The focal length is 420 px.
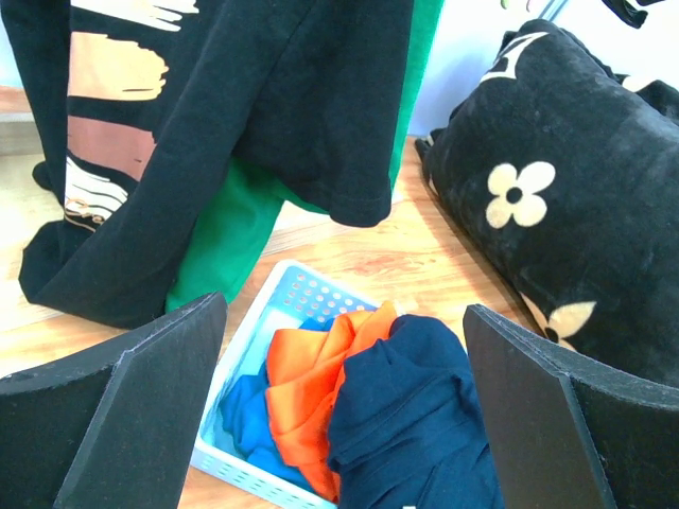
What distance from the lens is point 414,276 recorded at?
0.640 m

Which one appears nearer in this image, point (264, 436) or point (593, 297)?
point (264, 436)

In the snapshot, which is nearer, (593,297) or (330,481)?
(330,481)

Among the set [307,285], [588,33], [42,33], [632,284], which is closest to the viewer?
[42,33]

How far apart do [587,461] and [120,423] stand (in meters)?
0.089

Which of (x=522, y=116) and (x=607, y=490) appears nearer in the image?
(x=607, y=490)

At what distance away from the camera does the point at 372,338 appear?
39.5cm

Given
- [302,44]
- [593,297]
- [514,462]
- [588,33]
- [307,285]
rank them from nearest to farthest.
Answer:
[514,462], [302,44], [307,285], [593,297], [588,33]

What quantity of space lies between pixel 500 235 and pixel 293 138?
472 mm

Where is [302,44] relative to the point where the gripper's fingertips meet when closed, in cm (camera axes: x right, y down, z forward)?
(-2.2, -13.2, 6.8)

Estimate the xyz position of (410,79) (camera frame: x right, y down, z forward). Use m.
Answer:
(0.039, -0.108, 0.248)

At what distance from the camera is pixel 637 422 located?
61 millimetres

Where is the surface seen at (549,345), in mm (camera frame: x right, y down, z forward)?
(51, 22, 103)

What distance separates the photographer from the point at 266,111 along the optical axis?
24.1cm

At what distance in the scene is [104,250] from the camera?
28.2cm

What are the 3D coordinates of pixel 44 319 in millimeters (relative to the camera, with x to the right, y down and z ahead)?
(-284, 58, 384)

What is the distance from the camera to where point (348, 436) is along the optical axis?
0.298 m

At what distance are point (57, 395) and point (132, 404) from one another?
0.024m

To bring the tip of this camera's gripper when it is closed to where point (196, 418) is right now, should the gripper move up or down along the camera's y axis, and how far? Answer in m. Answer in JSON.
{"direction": "down", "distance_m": 0.030}

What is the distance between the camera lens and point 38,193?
1.503ft

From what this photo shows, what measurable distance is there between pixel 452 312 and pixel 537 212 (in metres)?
0.188

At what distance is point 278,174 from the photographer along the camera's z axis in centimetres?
28.3

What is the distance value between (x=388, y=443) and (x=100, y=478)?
238mm

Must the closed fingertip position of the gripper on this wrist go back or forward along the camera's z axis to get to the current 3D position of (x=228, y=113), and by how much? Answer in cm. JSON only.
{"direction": "forward", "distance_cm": 8.7}

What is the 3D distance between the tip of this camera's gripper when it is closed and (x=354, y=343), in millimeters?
241

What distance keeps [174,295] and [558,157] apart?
52.1 cm

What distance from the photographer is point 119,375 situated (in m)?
0.081
